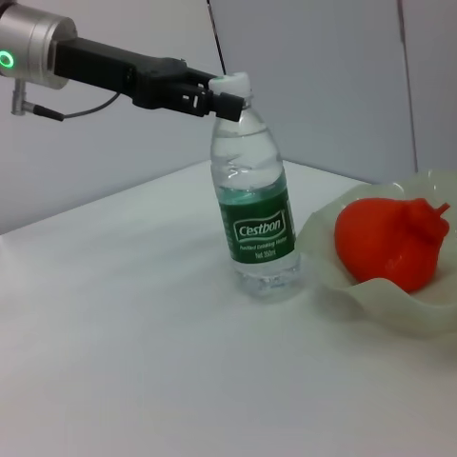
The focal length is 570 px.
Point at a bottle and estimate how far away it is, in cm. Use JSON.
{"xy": [248, 176], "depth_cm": 44.4}
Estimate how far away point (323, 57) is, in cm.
68.2
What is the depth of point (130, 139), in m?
0.881
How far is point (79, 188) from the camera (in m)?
0.866
